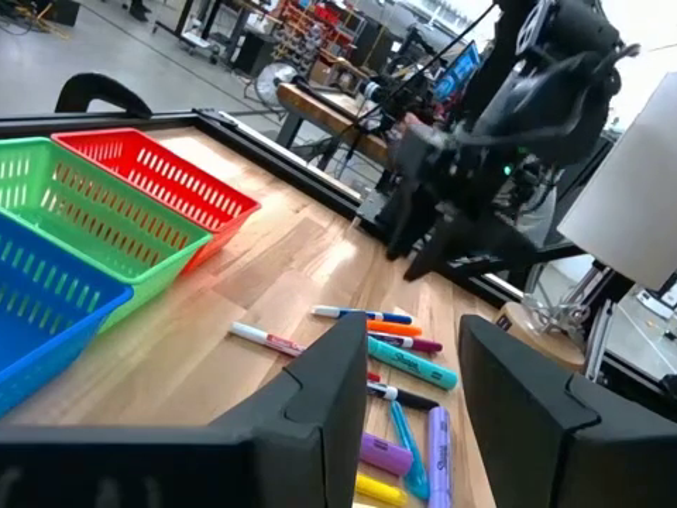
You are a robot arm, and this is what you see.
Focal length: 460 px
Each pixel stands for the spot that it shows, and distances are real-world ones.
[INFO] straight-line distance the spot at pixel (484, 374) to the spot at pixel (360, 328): 0.027 m
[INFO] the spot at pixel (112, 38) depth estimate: 4.336 m
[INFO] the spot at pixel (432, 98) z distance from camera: 1.884 m
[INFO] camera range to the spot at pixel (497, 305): 0.761 m
